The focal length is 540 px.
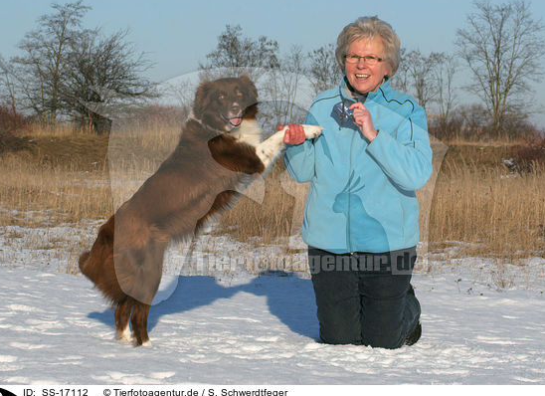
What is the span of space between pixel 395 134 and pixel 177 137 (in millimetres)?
1778

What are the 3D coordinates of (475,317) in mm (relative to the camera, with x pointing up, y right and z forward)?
(-1024, 1738, 4583)

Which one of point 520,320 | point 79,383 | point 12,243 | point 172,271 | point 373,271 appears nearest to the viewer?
point 79,383

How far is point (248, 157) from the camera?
3.99 meters

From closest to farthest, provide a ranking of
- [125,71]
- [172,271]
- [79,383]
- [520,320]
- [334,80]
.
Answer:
1. [79,383]
2. [520,320]
3. [172,271]
4. [334,80]
5. [125,71]

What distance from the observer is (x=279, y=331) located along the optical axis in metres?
3.97

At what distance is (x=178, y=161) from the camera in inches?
146

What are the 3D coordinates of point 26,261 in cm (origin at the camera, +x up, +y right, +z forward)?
(-82, -319, 689)

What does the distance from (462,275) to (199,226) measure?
4.17 meters

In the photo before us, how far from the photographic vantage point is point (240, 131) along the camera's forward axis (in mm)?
4230

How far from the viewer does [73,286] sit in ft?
18.0

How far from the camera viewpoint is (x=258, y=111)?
457cm

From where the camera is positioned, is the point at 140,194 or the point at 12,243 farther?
the point at 12,243

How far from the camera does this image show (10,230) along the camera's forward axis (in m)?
9.14

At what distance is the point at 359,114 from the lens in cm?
298

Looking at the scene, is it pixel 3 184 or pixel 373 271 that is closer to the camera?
pixel 373 271

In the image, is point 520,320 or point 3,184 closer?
point 520,320

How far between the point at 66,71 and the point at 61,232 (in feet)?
57.8

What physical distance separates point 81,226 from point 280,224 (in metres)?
3.63

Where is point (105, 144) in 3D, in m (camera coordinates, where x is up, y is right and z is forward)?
(2.04, -6.38, 20.45)

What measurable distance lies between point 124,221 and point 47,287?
7.90 feet

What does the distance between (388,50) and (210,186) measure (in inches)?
58.2

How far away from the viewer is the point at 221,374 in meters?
2.80
